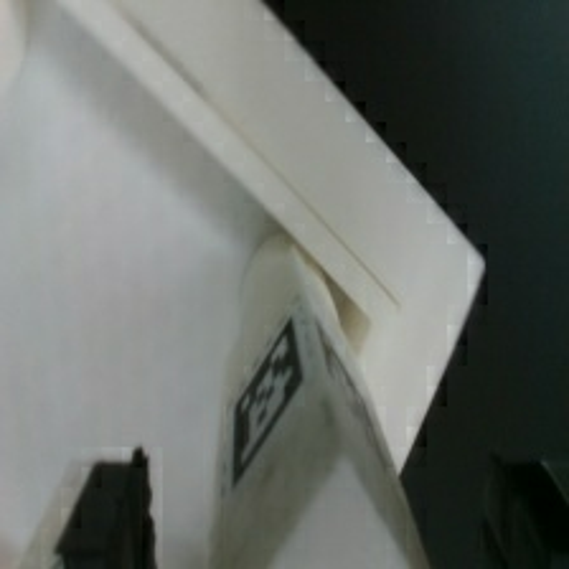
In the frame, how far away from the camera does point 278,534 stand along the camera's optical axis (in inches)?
2.45

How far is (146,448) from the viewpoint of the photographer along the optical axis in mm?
155

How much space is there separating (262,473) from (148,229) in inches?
3.43

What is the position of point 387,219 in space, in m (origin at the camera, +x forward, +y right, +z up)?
(0.123, 0.030, 0.010)

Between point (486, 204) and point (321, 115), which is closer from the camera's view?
point (321, 115)

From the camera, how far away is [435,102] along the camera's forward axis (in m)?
0.147

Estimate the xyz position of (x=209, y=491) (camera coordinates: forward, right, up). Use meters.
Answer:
(0.161, -0.032, -0.048)

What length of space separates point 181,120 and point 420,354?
0.277 feet

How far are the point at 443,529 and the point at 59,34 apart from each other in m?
0.184

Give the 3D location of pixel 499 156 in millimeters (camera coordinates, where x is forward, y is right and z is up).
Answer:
(153, 80, 26)

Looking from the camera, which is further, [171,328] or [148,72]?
[171,328]

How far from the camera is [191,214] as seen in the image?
0.143m

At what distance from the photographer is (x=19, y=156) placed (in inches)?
5.27

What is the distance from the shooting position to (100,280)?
14.3 centimetres

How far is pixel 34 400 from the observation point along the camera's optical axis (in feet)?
0.484

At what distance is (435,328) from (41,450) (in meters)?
0.144

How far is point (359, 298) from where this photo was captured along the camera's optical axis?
0.414 ft

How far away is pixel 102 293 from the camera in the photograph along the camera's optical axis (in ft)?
0.473

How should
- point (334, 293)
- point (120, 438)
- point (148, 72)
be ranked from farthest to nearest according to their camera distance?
point (120, 438) > point (334, 293) > point (148, 72)

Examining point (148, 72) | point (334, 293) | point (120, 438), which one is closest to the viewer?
point (148, 72)

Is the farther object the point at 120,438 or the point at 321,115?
the point at 120,438

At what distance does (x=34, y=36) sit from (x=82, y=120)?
20 mm
